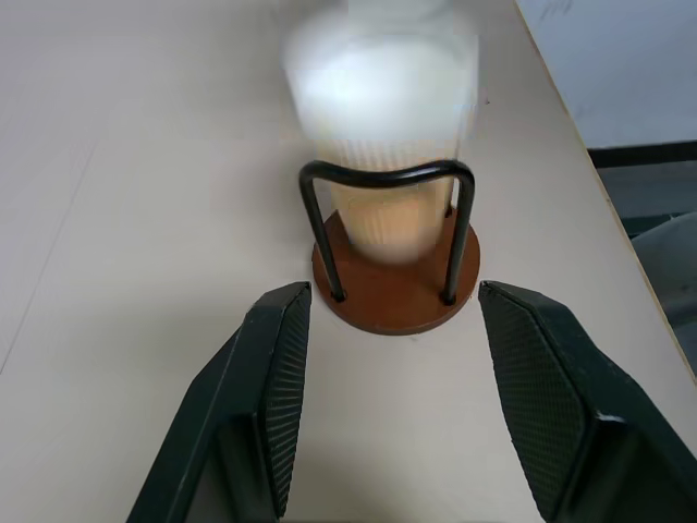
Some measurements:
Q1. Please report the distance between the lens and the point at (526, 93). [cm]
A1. I'd say 34.3 centimetres.

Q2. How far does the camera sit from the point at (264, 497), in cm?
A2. About 6.7 centimetres from the camera.

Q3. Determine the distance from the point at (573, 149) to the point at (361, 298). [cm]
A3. Best guess: 19.6 centimetres.

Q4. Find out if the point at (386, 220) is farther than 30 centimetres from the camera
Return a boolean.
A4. False

